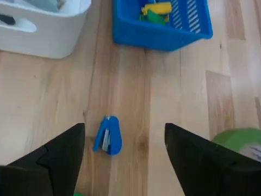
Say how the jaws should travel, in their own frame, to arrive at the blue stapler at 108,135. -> left: 12 mm / down: 42 mm / forward: 62 mm
